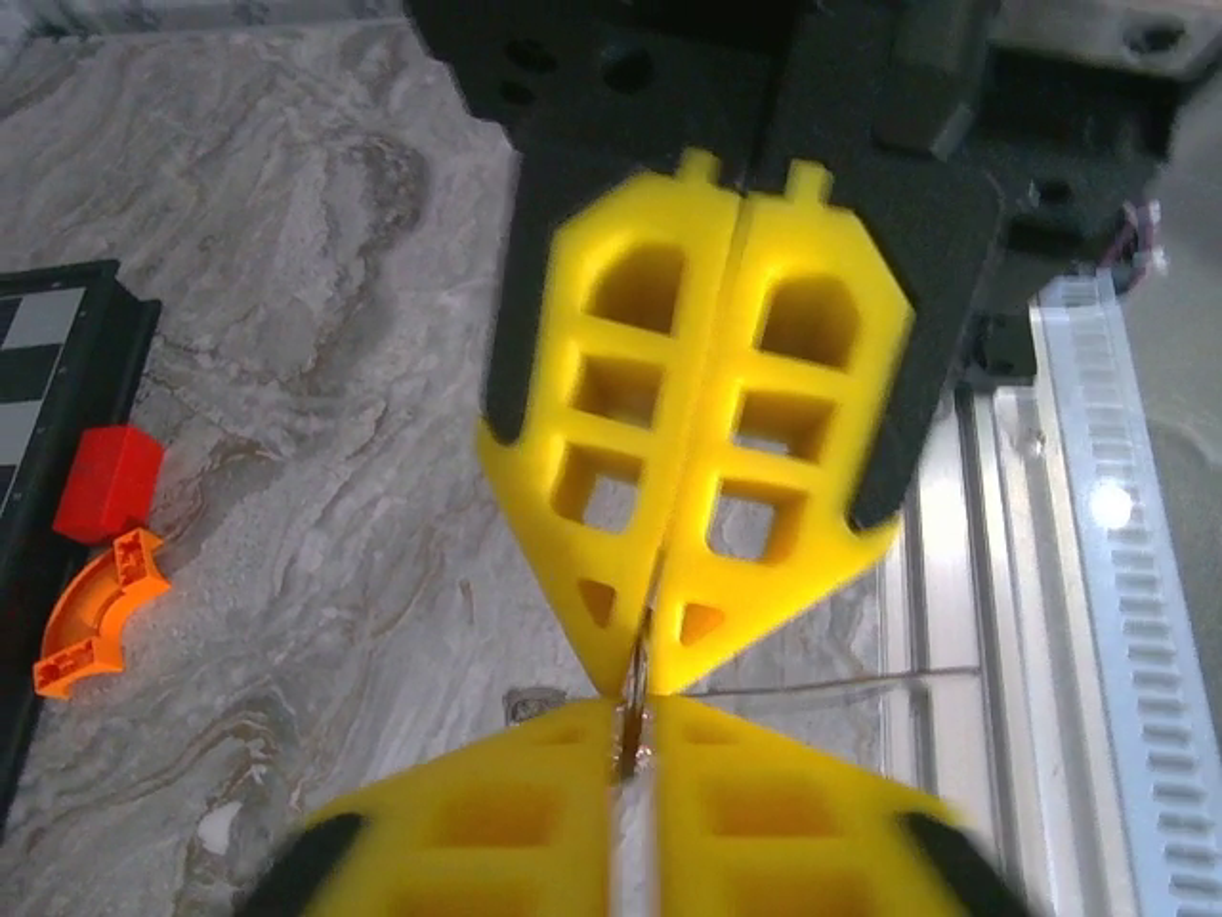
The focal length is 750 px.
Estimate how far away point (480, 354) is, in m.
0.438
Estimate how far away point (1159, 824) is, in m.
0.292
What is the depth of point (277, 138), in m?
0.554
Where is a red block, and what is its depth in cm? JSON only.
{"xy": [111, 478], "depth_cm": 39.7}
